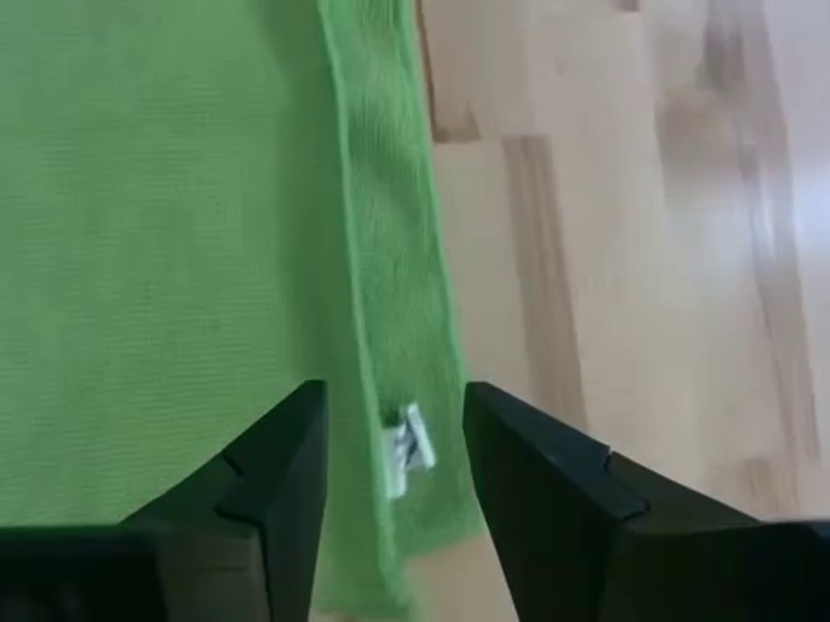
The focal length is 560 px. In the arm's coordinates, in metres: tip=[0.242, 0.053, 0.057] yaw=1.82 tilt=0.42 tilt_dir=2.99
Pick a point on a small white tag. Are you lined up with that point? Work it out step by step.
Small white tag: at (408, 444)
Spot straight below the gripper: (354, 375)
Offset right in the picture ≈ 0.018 m
Offset up in the picture ≈ -0.023 m
Picture right, in the arm's axes = (cos(yaw), sin(yaw)) = (cos(1.82), sin(1.82)) = (-0.247, 0.969)
Picture up, in the arm's axes = (-sin(yaw), cos(yaw)) = (-0.969, -0.247)
Move = offset right × picture right + offset up × picture up = 0.018 × (-0.247, 0.969) + (-0.023) × (-0.969, -0.247) = (0.018, 0.023) m
Target = tip + move = (0.242, 0.053) + (0.018, 0.023) = (0.260, 0.076) m
Length of the move = √(0.018² + 0.023²) = 0.029 m
Lined up (within 0.02 m)? 0.029 ≥ 0.02, so no
